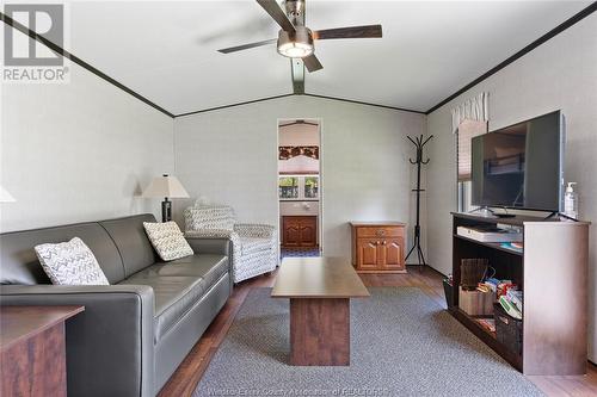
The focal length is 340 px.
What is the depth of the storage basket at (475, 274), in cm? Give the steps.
Endpoints: (473, 258), (473, 290)
Real span ~ 29.6 cm
Span in pixels = 290 - 258 = 32 px
Distance = focal length * real span / span in pixels = 340 * 29.6 / 32 = 314.5 cm
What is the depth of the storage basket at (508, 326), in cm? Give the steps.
Endpoints: (495, 303), (520, 355)
Real span ~ 39.7 cm
Span in pixels = sqrt((520 - 495)**2 + (355 - 303)**2) = 58 px
Distance = focal length * real span / span in pixels = 340 * 39.7 / 58 = 232.7 cm
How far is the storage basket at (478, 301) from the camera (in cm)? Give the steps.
Endpoints: (458, 301), (494, 301)
Real span ~ 30.7 cm
Span in pixels = 494 - 458 = 36 px
Distance = focal length * real span / span in pixels = 340 * 30.7 / 36 = 289.9 cm
